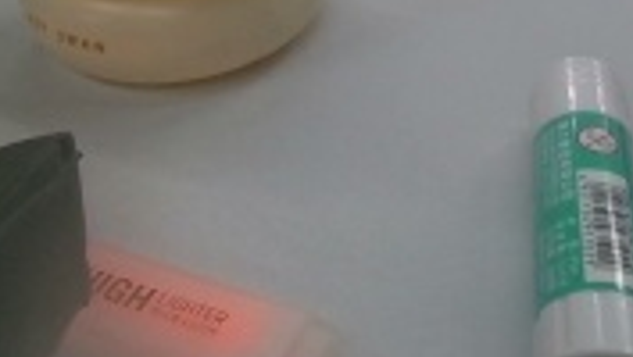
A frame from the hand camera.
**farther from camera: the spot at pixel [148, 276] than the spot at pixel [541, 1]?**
No.

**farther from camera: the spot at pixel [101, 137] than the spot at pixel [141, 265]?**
Yes.

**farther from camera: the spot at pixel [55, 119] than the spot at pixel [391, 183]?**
Yes.

